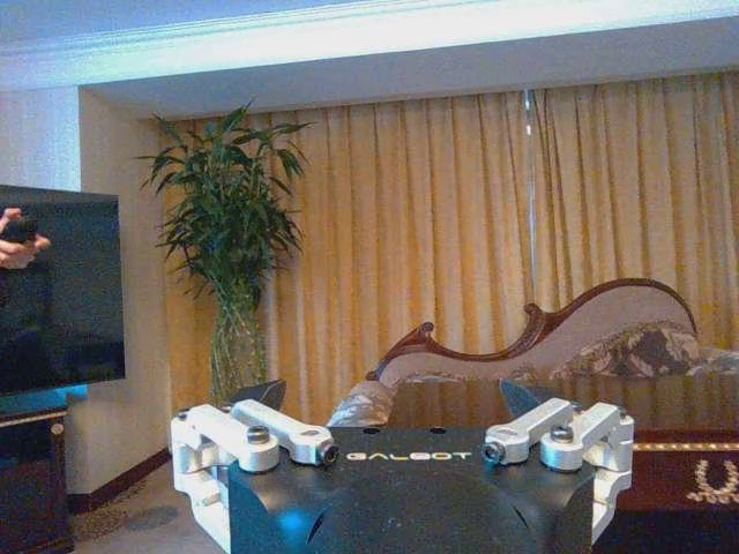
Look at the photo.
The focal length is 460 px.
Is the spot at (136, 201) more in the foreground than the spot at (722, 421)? no
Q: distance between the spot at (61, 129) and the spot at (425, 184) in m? 2.13 meters
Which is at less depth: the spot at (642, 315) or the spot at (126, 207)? the spot at (642, 315)
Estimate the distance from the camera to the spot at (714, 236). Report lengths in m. 2.85 meters
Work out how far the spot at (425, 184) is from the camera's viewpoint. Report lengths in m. 3.02 meters
